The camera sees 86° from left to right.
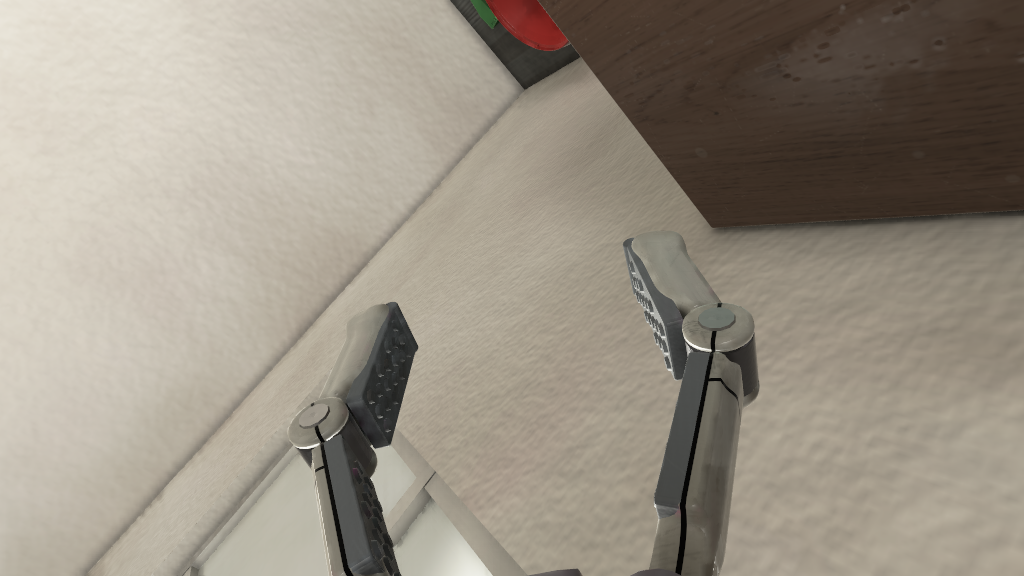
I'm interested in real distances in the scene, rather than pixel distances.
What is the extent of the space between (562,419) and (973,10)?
0.390 metres

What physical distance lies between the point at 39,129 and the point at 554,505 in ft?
5.648

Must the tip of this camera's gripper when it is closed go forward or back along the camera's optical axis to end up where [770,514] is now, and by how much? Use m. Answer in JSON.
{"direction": "forward", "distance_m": 0.180}

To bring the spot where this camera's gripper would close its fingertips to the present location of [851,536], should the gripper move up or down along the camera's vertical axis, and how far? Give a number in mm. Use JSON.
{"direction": "down", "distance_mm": 116}

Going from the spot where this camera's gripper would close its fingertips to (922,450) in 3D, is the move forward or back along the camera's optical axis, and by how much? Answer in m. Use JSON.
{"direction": "forward", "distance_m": 0.148}

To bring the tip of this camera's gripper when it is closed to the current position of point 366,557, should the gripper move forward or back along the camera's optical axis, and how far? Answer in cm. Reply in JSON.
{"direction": "back", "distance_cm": 5.2}

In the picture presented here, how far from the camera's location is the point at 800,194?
42.9 cm

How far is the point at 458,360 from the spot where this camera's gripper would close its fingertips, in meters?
0.640

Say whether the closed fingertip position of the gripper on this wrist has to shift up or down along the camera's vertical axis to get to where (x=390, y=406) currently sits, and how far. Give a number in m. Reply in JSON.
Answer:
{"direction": "down", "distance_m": 0.018}

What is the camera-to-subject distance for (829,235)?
1.400 ft

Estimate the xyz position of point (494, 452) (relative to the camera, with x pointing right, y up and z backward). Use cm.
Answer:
(-1.7, -16.2, -54.3)

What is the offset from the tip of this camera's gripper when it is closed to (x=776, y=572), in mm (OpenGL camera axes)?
(137, -140, -156)

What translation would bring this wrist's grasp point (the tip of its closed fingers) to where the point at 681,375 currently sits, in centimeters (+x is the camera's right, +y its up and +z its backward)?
(3.2, -0.9, 2.2)

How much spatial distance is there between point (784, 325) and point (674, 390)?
93mm

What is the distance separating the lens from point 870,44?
0.305 meters

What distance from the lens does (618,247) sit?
65.8 centimetres

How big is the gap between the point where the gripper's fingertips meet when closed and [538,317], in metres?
0.551

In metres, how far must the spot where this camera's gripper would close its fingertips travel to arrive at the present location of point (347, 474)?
0.052

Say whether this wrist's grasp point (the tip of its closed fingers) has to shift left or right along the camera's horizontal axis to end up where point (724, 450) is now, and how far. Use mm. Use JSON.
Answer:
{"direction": "right", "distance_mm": 29}

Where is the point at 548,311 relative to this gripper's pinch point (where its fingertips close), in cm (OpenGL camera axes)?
(4.4, -2.1, -54.1)
